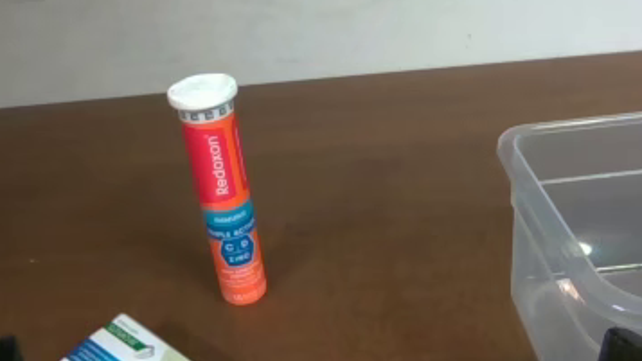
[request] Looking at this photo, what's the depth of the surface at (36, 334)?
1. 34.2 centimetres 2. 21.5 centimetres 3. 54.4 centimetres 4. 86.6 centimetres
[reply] 1. 34.2 centimetres
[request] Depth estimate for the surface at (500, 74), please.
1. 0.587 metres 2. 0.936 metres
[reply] 1. 0.587 metres
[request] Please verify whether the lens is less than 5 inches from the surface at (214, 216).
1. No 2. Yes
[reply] 1. No
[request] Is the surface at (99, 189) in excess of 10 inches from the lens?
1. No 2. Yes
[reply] 2. Yes
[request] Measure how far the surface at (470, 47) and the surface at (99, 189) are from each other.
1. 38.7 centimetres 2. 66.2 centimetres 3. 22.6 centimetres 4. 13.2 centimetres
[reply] 1. 38.7 centimetres
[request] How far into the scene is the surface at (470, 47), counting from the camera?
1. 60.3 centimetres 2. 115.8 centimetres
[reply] 1. 60.3 centimetres
